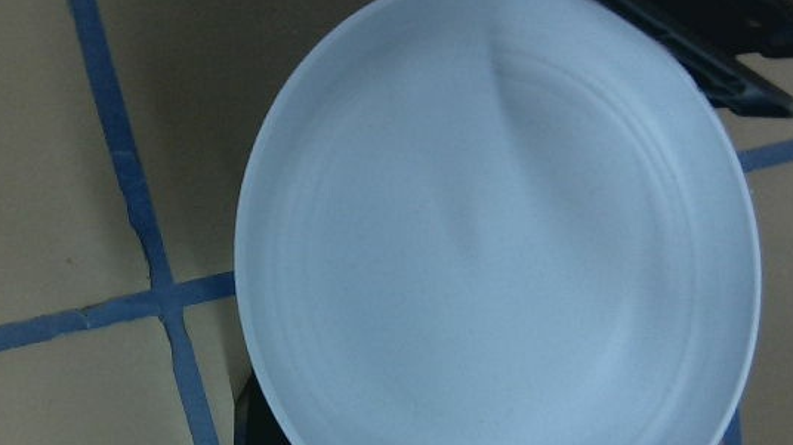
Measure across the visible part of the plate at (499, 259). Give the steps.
Real size: about 18.9 cm
Edges: (235, 270), (759, 270)
Size in pixels = 759 - 235 = 524 px
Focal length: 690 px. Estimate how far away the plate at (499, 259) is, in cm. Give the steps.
Depth = focal length * real size / size in pixels = 690 * 18.9 / 524 = 24.9 cm
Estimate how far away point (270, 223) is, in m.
0.242
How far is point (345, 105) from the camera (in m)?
0.241
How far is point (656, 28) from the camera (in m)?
0.230
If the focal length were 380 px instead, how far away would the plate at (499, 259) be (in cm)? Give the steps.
Depth = focal length * real size / size in pixels = 380 * 18.9 / 524 = 13.7 cm
